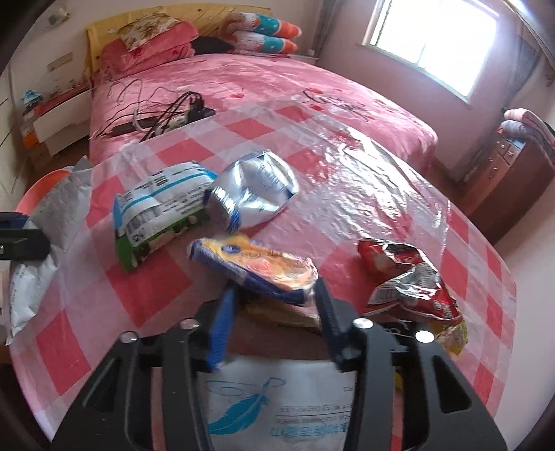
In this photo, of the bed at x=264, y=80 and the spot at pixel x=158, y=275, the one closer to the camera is the spot at pixel x=158, y=275.
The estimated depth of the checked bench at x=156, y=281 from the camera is 14 centimeters.
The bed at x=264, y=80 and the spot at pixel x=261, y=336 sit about 100 centimeters from each other.
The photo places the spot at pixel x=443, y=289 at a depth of 12 centimeters.
